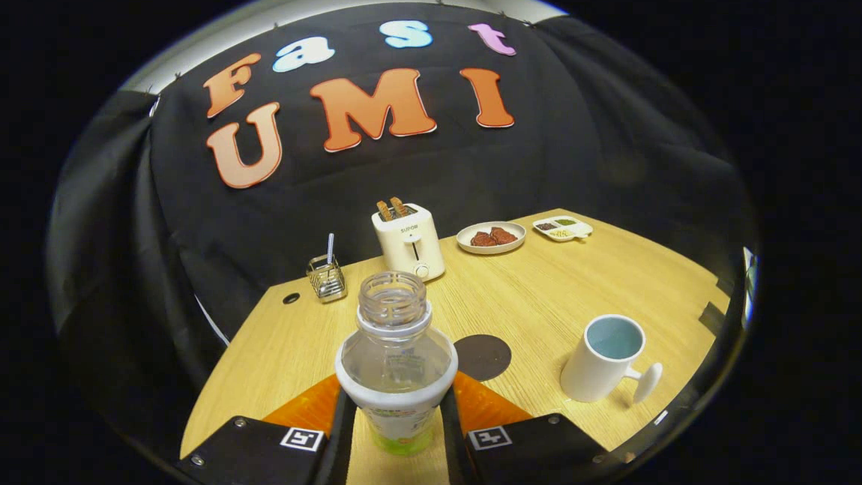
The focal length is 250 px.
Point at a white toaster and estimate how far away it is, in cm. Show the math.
Location: (408, 236)
Edges: (383, 252), (437, 235)
Size in the image = √((437 − 383)² + (252 − 235)²) = 57 px
Actual size ≈ 12.0 cm
Distance from the camera = focal length × actual size / size in the image = 250 × 12.0 / 57 = 52.6 cm
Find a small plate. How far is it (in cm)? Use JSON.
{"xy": [480, 227], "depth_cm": 71.4}
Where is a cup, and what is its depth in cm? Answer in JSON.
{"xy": [584, 375], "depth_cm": 19.5}
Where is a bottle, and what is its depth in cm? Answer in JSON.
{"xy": [397, 360], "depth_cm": 10.1}
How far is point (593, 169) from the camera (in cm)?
78.2
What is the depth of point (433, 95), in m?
0.599
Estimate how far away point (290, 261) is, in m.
0.780
